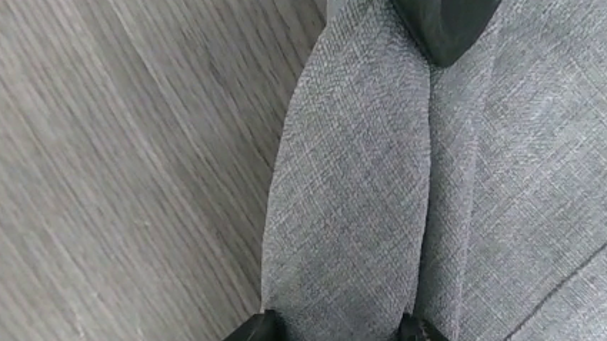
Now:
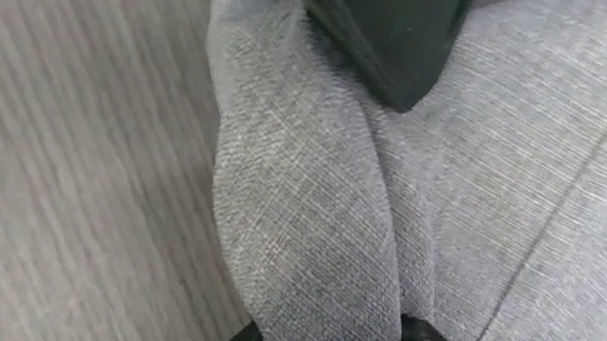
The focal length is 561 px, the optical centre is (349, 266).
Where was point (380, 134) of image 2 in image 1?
moved
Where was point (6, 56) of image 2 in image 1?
out of view
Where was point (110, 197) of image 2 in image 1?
out of view
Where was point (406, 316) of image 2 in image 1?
moved
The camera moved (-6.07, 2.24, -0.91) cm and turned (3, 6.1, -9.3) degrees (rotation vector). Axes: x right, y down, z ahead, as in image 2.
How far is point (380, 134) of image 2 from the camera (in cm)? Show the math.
In image 1: it moved, so can't triangulate
Depth by eye ≈ 13.5 cm
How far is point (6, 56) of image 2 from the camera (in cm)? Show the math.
In image 1: out of view, so can't triangulate
Depth by eye ≈ 12.8 cm
